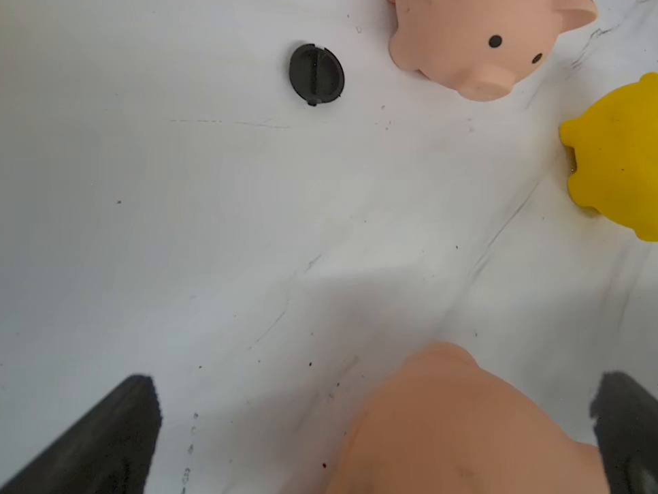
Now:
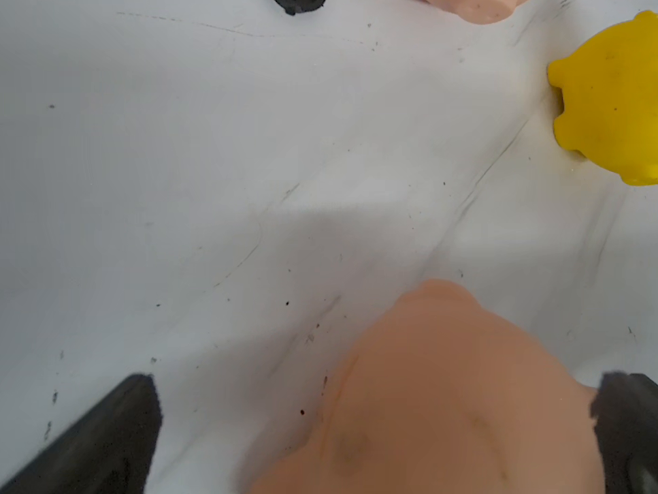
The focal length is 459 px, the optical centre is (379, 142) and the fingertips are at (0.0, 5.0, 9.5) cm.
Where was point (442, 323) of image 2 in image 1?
[440, 385]
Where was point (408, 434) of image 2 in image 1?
[405, 486]
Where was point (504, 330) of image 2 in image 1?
[499, 390]
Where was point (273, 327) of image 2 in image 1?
[297, 386]
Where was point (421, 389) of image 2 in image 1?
[417, 446]
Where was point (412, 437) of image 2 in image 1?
[408, 489]
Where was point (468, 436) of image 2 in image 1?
[457, 486]
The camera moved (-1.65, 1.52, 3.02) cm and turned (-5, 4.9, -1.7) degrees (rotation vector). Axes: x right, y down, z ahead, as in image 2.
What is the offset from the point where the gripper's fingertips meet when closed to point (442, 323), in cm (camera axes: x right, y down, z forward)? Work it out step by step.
Same point in image 1: (440, 385)
Lens distortion: small
With the camera's turn undone = (440, 385) rotated by (5, -4.9, 1.7) degrees = (392, 335)
Disparity in x = 392 - 442 = -50 px
Pixels from centre = 392 - 379 = 13 px
Depth = (focal length * move right - pixels from centre * move ahead) / disparity = (459 * (-1.65) - 13 * 3.02) / (-50) = (-757.35 - 39.26) / (-50) = -796.61 / (-50) = 15.9 cm
Right of the camera ~ 2.2 cm
Down from the camera ~ 5.9 cm
From the fingertips = (right, down, depth) - fingertips = (2.2, 5.9, 15.9) - (0.0, 5.0, 9.5) = (2.2, 0.9, 6.4) cm
Between the fingers? no
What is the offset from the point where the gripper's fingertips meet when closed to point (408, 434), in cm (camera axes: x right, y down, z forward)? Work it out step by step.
Same point in image 1: (405, 486)
Lens distortion: small
With the camera's turn undone = (405, 486) rotated by (5, -4.9, 1.7) degrees = (356, 427)
Disparity in x = 356 - 408 = -52 px
Pixels from centre = 356 - 379 = -23 px
Depth = (focal length * move right - pixels from centre * move ahead) / disparity = (459 * (-1.65) - (-23) * 3.02) / (-52) = (-757.35 - (-69.46)) / (-52) = -687.89 / (-52) = 13.2 cm
Right of the camera ~ 0.8 cm
Down from the camera ~ 7.9 cm
From the fingertips = (right, down, depth) - fingertips = (0.8, 7.9, 13.2) - (0.0, 5.0, 9.5) = (0.8, 2.9, 3.7) cm
Between the fingers? no
